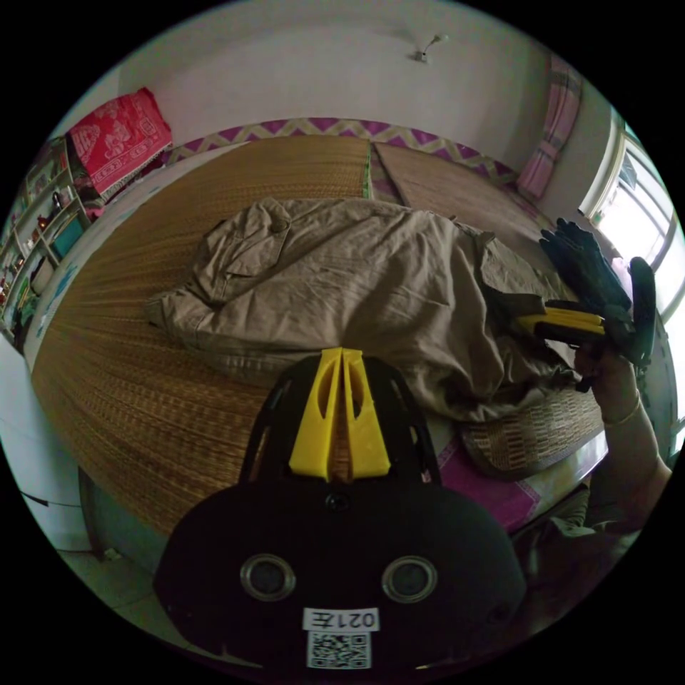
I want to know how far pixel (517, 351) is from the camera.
Close to 22.5 centimeters.
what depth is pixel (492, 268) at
Looks like 30.1 centimeters.
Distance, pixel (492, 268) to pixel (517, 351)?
They're about 17.3 centimeters apart.
